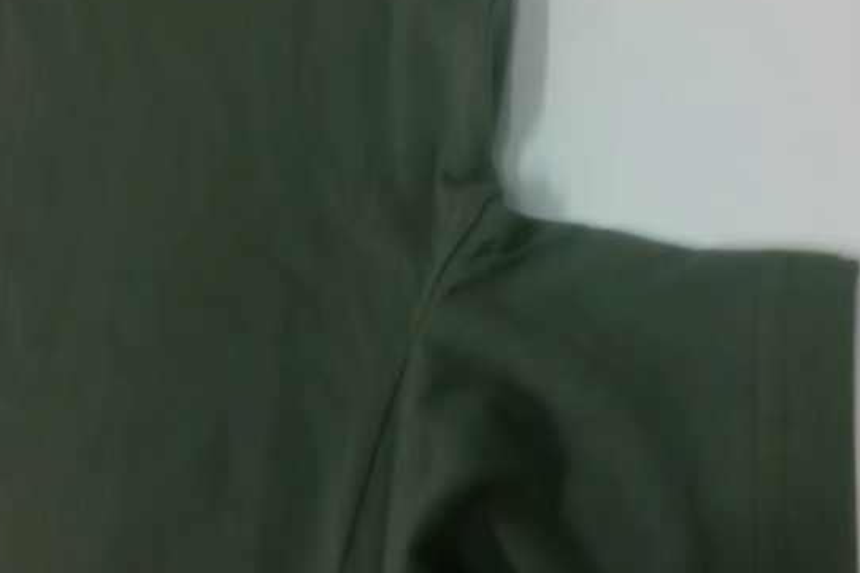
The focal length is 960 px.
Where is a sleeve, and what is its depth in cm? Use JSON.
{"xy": [624, 484], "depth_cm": 23.0}
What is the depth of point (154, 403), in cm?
29.5
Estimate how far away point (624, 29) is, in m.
0.270
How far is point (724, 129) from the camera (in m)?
0.248
